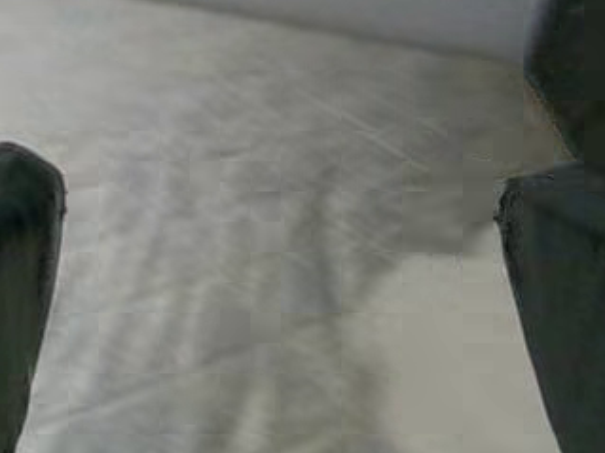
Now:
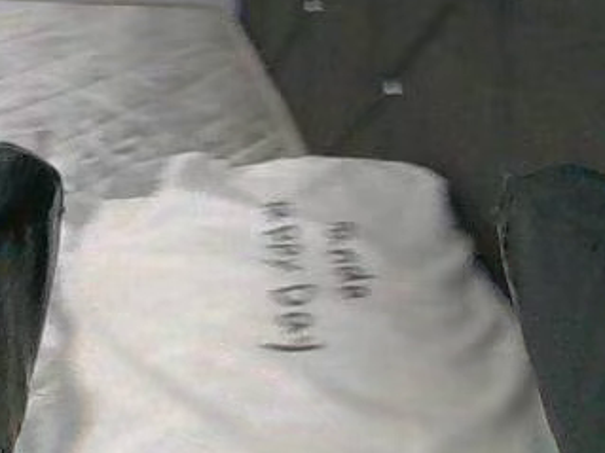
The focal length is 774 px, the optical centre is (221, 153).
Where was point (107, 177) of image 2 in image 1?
[394, 225]
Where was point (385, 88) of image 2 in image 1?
out of view
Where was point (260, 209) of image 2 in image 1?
out of view
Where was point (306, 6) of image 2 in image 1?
out of view
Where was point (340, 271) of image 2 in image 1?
out of view
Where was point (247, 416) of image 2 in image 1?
out of view
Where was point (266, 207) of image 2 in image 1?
out of view
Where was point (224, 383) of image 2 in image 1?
out of view
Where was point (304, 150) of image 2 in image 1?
out of view
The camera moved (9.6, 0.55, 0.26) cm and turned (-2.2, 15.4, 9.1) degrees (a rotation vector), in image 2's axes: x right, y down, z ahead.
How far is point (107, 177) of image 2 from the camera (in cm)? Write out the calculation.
Match in image 1: (394, 225)
Lens distortion: small
Corrected for the turn = (394, 225) rotated by (2.2, -15.4, -9.1) degrees = (190, 182)
Parallax in x = 190 − 107 = 83 px
Pixels from centre = 190 − 221 = -31 px
Depth = (focal length × move right − pixels from centre × move ahead) ÷ parallax = (774 × 9.6 − (-31) × 0.26) ÷ 83 = (7430.4 − (-8.06)) ÷ 83 = 7438.46 ÷ 83 = 89.6 cm
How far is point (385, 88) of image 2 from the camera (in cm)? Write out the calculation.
Match in image 1: out of view, so can't triangulate
Depth ≈ 76.6 cm
